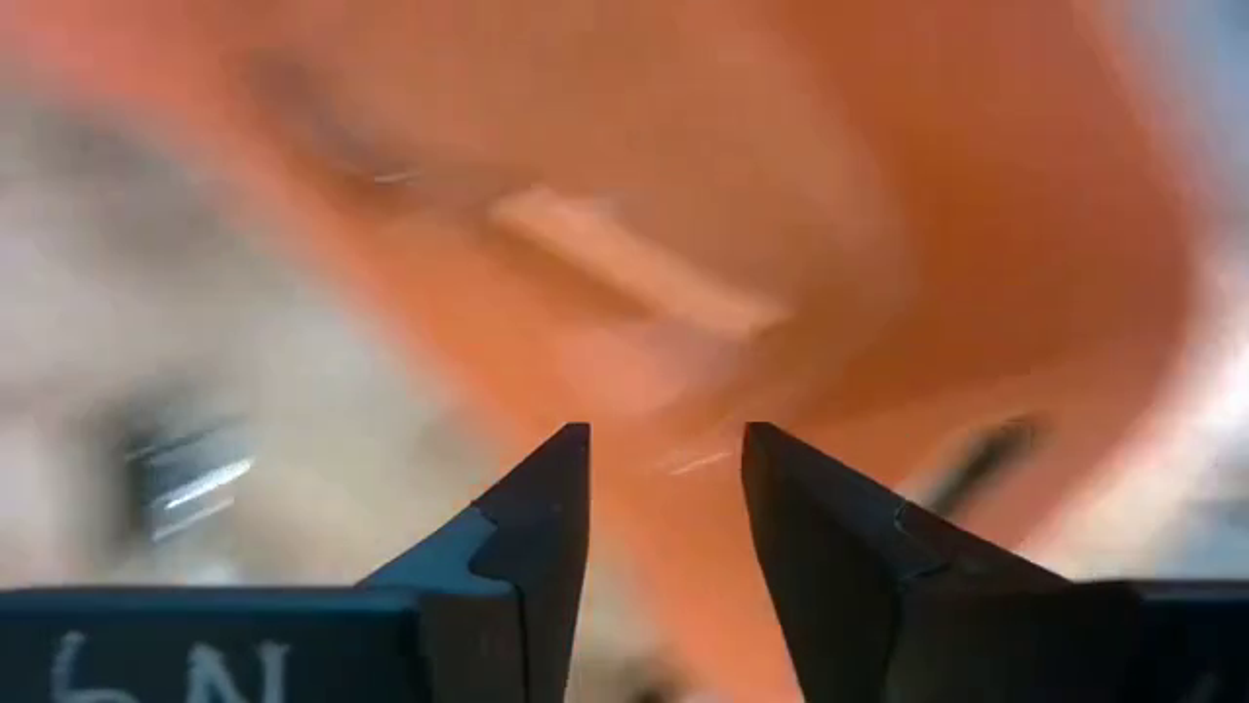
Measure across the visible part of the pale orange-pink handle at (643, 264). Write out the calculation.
True span ≈ 11.1 cm
Edges: (519, 193), (759, 331)
Span in pixels = √((759 − 519)² + (331 − 193)²) = 277 px
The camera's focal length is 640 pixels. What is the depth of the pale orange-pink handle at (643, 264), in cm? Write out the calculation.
Depth = focal length × true span / span in pixels = 640 × 11.1 / 277 = 25.6 cm
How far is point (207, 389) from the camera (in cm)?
24.8
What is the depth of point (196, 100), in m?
0.23
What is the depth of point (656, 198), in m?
0.25
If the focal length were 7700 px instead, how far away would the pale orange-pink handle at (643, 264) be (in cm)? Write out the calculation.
Depth = focal length × true span / span in pixels = 7700 × 11.1 / 277 = 308.6 cm
